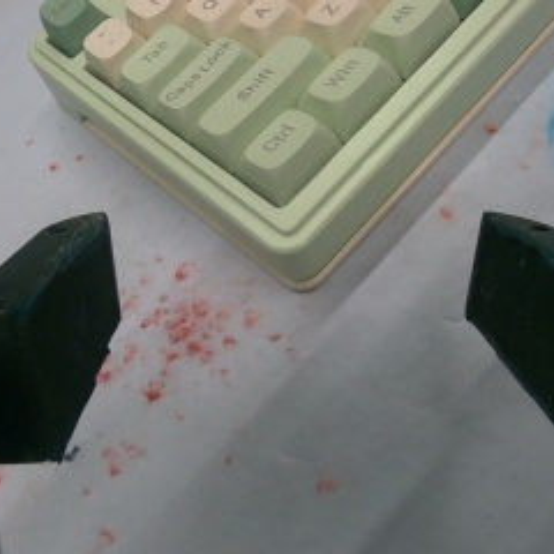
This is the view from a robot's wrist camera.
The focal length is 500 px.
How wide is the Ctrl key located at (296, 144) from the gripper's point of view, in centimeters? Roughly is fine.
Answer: roughly 2 cm
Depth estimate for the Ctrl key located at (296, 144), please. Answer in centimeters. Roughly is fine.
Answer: 12 cm, roughly.
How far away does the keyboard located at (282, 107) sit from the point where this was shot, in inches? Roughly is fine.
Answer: Maybe 5 in.
